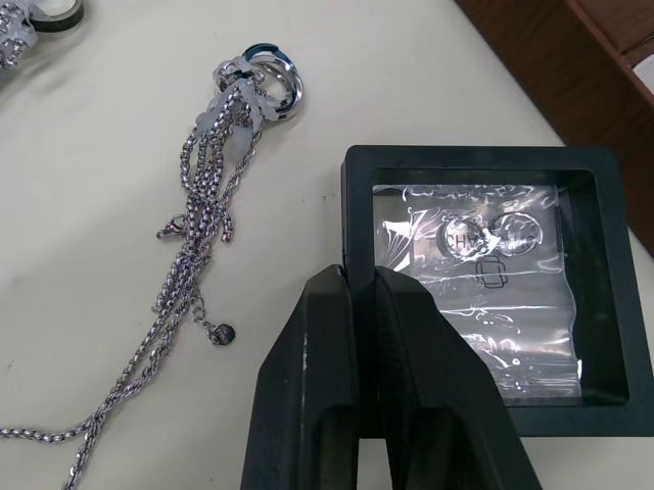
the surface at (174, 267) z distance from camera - 0.107m.
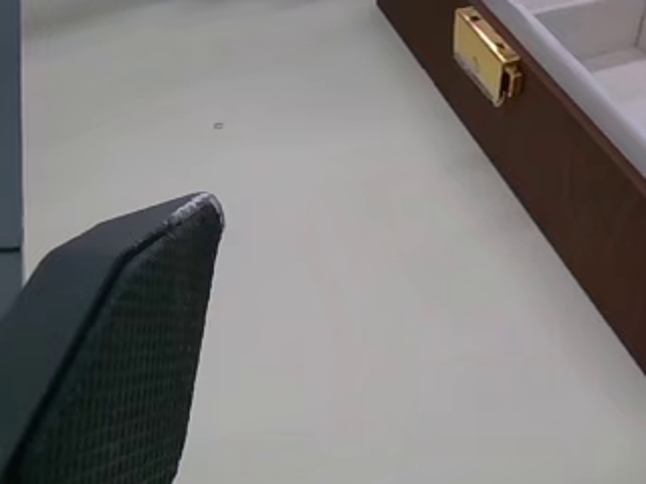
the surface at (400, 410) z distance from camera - 0.201m.
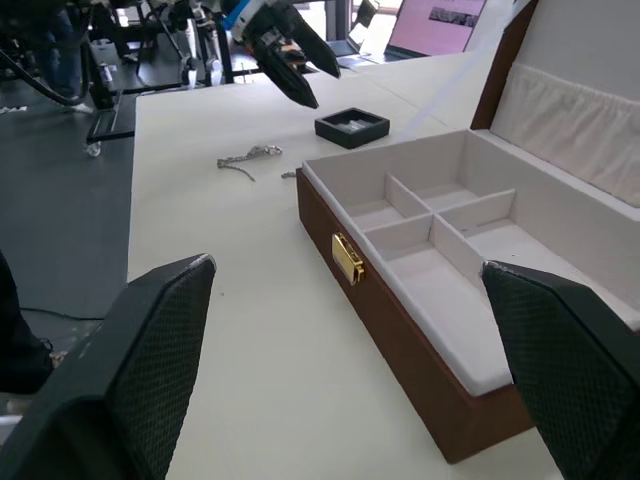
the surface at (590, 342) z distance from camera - 0.064m.
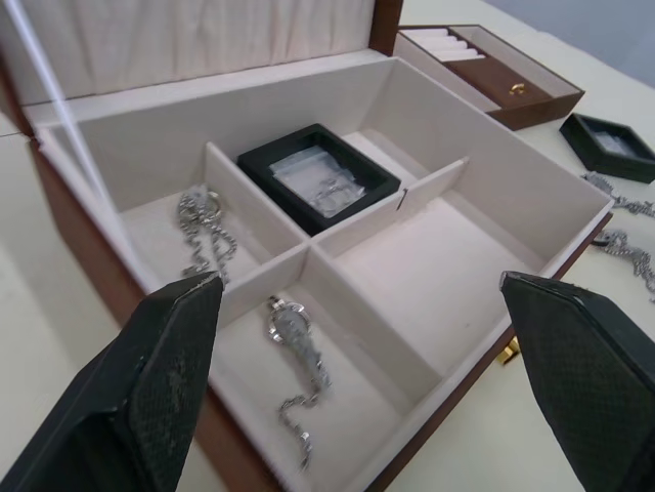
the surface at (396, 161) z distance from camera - 0.284m.
